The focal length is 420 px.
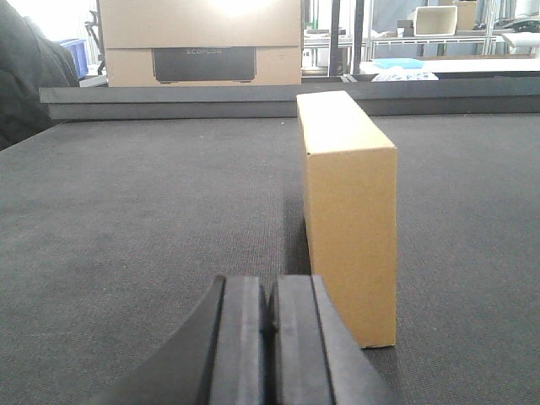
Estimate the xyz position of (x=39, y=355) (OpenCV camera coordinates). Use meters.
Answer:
(-0.163, 0.126, 0.308)

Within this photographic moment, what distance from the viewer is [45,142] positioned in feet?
2.851

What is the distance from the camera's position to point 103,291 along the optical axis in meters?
0.379

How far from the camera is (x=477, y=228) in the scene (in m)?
0.468

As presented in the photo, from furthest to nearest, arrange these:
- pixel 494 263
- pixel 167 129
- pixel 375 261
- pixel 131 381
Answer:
pixel 167 129 > pixel 494 263 > pixel 375 261 > pixel 131 381

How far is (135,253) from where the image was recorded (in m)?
0.437

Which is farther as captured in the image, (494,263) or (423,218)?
(423,218)

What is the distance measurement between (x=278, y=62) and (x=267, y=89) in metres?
0.072

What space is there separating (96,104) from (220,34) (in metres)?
0.344

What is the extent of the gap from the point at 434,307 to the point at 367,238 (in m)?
0.124

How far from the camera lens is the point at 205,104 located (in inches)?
39.36

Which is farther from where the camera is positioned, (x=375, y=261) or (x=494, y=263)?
(x=494, y=263)

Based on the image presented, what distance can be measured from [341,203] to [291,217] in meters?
0.247

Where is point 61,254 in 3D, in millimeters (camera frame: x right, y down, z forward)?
(-211, 74, 442)

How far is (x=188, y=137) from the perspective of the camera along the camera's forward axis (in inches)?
33.96

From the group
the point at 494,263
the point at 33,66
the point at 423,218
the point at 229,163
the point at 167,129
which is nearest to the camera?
the point at 494,263

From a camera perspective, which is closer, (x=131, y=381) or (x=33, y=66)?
(x=131, y=381)

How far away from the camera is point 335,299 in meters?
0.287

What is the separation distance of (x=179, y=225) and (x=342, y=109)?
240mm

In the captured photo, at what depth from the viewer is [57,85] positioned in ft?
3.926

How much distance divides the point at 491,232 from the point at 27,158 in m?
0.753

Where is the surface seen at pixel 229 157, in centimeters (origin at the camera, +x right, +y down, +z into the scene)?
(-5.6, -4.7, 72.8)

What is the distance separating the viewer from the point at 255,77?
99.8 centimetres
